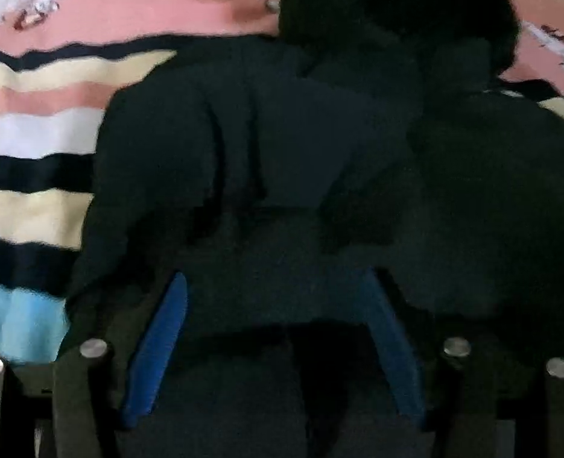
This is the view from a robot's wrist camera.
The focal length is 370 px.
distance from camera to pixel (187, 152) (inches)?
About 7.6 in.

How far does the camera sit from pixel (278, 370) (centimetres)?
About 17.6 cm.

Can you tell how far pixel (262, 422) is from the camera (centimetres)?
About 16.2 cm.

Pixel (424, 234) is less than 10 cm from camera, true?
Nope.

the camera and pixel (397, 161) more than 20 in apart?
Nope.

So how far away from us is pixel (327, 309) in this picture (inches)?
About 7.2 in.

